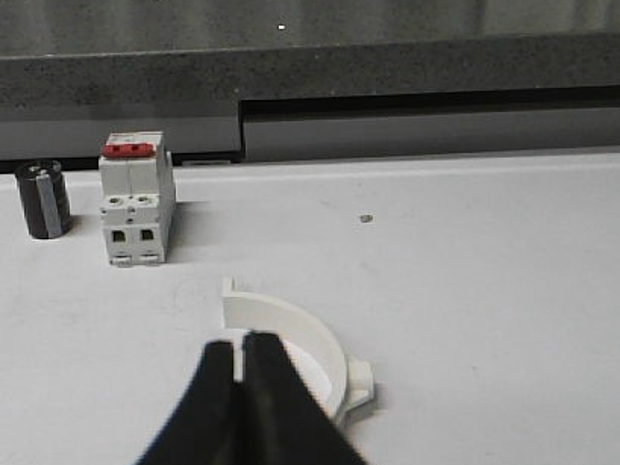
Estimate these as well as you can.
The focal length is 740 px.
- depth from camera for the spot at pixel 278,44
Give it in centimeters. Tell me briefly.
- Measured from the camera, the spot at pixel 278,44 is 52.0 cm away.
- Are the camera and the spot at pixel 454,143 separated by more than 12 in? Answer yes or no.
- Yes
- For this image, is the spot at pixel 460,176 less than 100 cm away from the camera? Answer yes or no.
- Yes
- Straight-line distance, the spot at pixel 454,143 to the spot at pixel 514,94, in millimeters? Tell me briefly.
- distance from the spot at pixel 454,143 to the spot at pixel 514,94 is roughly 55 mm
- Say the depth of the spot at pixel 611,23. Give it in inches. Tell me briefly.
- Measured from the camera, the spot at pixel 611,23 is 21.2 in away.
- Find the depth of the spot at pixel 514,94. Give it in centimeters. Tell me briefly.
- From where the picture was taken, the spot at pixel 514,94 is about 56.7 cm away.
